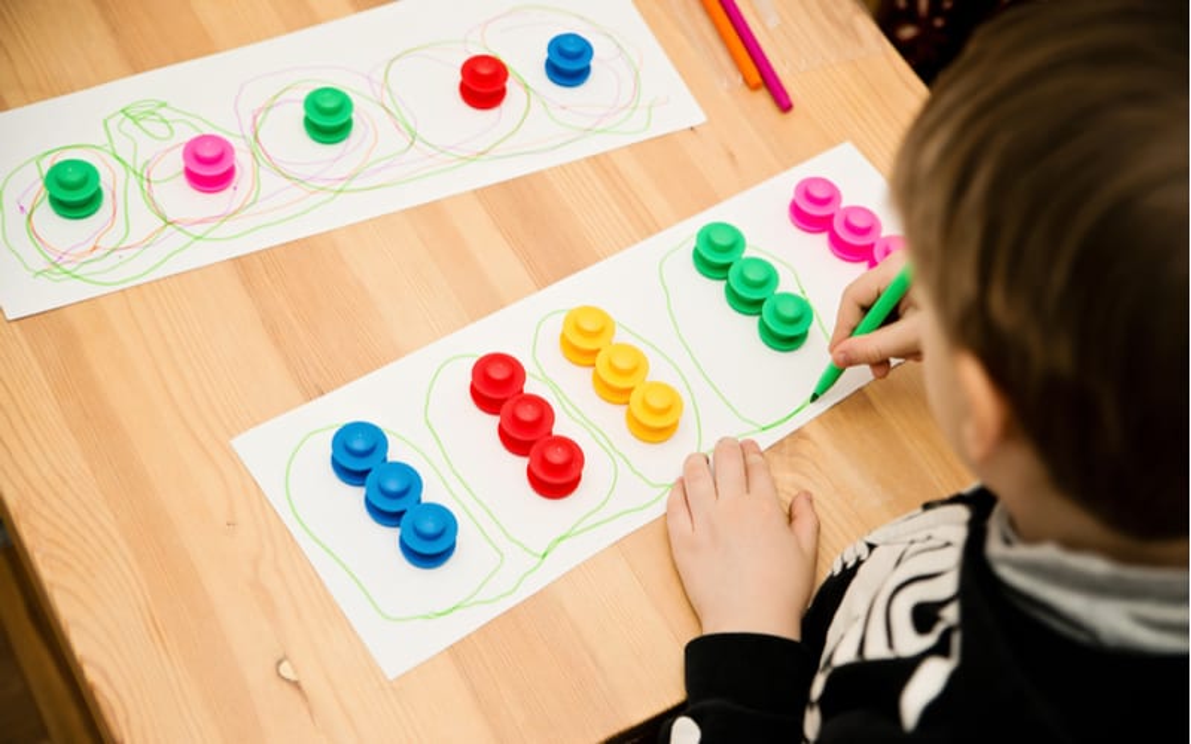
The width across the stack of plastic caps seen at (393,494) works out to 2.7 centimeters.
Based on the photo, the length of the stack of plastic caps seen at (393,494) is estimated at 7.4 centimeters.
Taking its longest dimension, the white paper sheet seen at (612,466) measures about 30.6 centimeters.
The breadth of the green marker is about 0.8 centimeters.
The span of the white paper sheet seen at (612,466) from edge to edge is 11.5 centimeters.
